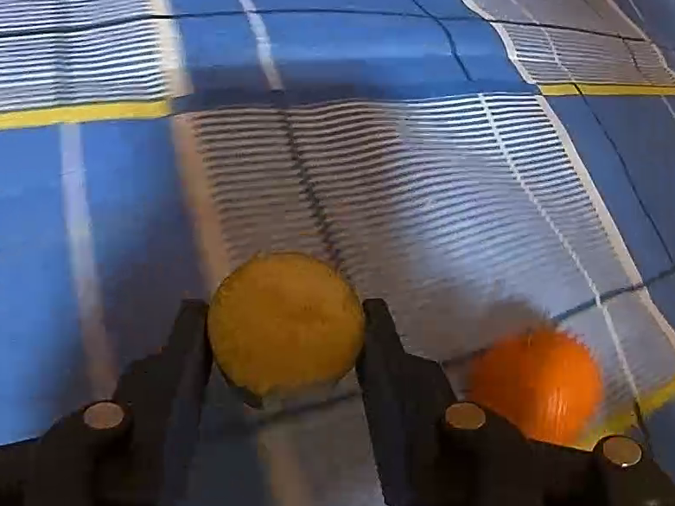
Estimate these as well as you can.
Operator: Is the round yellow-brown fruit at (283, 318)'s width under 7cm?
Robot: Yes.
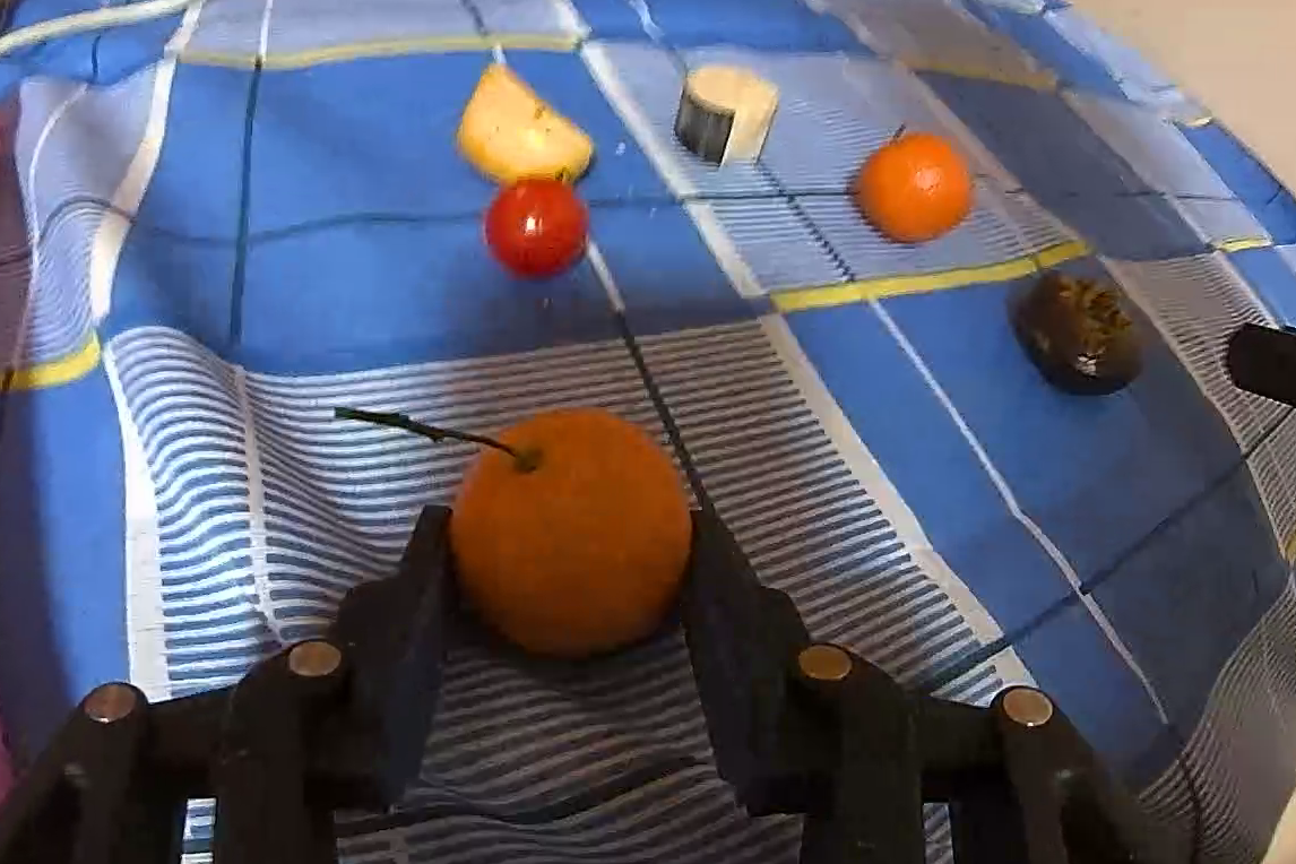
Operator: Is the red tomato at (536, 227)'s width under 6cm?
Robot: Yes.
